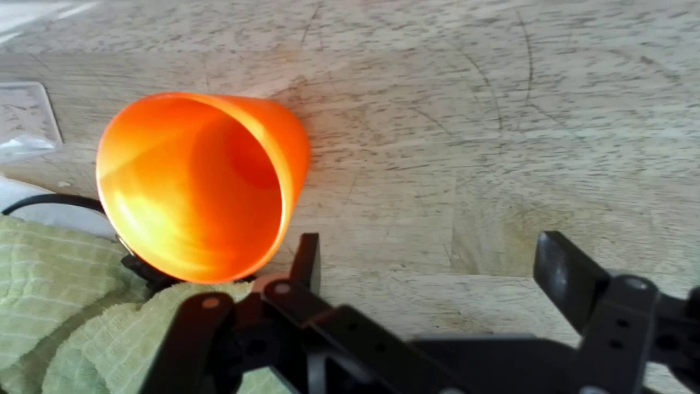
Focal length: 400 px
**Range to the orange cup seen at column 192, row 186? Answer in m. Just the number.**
0.209

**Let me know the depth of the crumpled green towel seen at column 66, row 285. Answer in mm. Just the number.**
235

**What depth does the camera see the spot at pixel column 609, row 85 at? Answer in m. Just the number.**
0.199

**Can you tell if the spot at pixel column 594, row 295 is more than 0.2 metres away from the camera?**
no

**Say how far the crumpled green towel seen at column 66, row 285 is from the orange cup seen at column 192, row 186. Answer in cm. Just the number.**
10.4

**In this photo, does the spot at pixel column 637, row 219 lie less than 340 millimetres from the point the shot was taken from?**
yes

